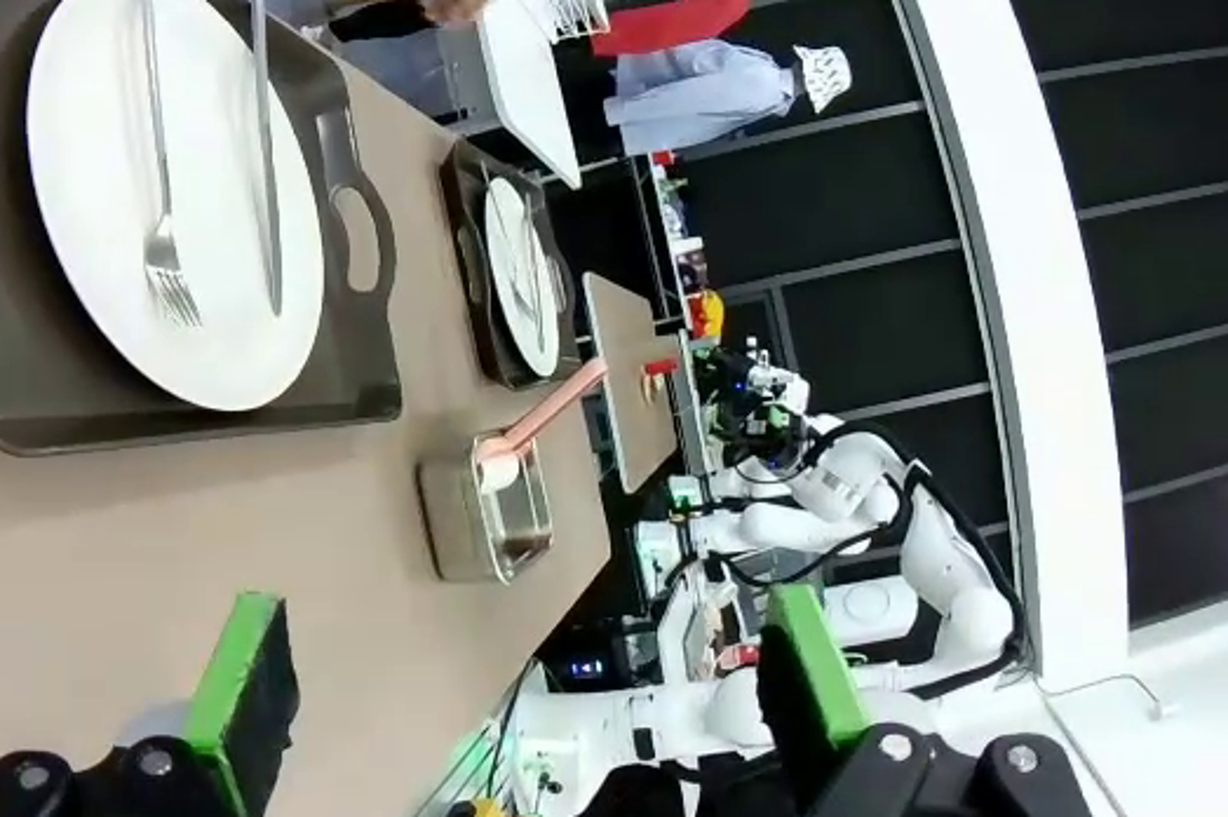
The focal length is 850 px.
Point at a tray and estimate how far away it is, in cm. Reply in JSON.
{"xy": [468, 170], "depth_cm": 97.8}
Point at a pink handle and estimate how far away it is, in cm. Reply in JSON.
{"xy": [515, 440], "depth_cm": 72.0}
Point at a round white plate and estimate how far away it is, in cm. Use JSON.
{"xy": [240, 360], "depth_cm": 45.6}
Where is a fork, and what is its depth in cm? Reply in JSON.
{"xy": [160, 259], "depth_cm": 41.4}
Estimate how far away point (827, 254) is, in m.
4.637
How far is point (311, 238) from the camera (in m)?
0.556
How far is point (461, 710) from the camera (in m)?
0.671
